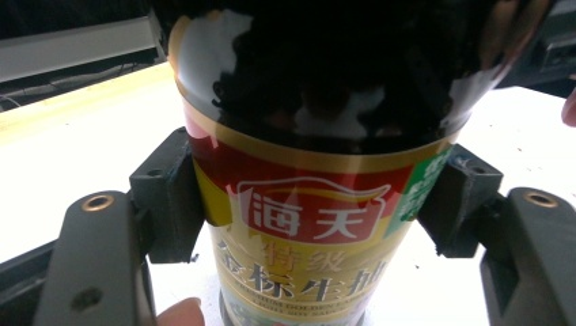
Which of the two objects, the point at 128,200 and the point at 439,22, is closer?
the point at 439,22

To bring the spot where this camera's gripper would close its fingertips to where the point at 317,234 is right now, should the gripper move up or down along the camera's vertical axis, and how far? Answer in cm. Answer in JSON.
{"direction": "down", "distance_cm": 2.1}

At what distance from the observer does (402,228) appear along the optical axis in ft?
0.26

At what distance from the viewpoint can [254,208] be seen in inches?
2.72

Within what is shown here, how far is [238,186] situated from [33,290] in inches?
1.93

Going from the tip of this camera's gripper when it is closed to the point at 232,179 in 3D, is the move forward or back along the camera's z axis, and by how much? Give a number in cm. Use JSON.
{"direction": "back", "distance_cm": 4.0}

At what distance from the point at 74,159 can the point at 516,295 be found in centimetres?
30.7

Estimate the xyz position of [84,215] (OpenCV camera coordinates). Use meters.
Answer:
(-0.048, 0.012, 0.069)

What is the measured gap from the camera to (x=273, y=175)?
2.43 inches

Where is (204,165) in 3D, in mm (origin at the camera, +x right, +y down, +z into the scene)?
(-21, 0, 72)

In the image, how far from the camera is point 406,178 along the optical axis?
0.06 meters

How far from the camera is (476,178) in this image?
78mm

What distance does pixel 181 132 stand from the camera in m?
0.10

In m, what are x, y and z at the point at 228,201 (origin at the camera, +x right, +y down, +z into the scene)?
(-0.015, 0.009, 0.073)

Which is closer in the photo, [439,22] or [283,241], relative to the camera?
[439,22]

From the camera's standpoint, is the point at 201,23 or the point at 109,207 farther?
the point at 109,207

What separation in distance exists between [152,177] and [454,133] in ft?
0.23

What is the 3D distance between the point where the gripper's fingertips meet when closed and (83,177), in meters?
0.22

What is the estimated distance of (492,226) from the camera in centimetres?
7.7

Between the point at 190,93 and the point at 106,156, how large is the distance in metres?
0.27

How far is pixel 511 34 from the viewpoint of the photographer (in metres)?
0.05

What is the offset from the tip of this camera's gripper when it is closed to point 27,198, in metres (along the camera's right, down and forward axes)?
(-0.181, 0.029, 0.091)

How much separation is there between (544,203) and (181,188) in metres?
0.09

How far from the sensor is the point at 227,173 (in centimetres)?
6.7
